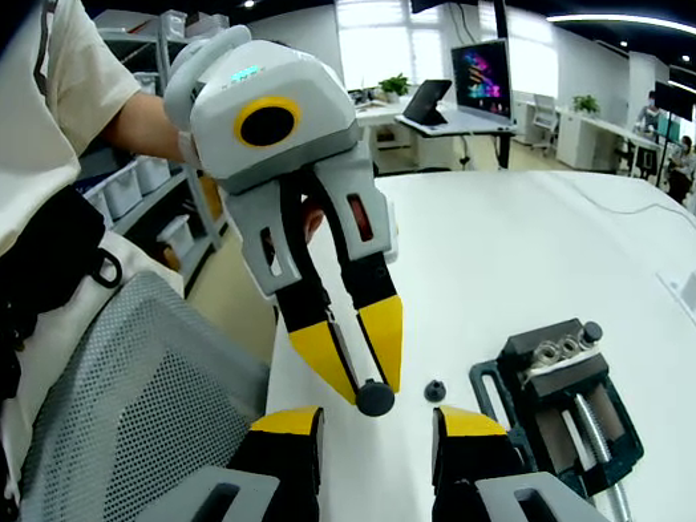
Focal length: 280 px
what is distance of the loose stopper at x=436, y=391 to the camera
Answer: 20 cm or so.
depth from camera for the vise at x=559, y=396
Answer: Its depth is about 14 cm.
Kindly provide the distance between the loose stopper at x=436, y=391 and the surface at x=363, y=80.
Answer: Roughly 449 cm in a straight line.
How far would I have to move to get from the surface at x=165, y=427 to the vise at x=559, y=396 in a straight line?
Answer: Straight line: 30 cm.
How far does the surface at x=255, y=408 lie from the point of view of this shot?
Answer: It's about 24 cm away.
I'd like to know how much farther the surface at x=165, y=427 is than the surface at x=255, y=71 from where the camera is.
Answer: About 7 cm.
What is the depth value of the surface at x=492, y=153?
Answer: The depth is 304 cm.
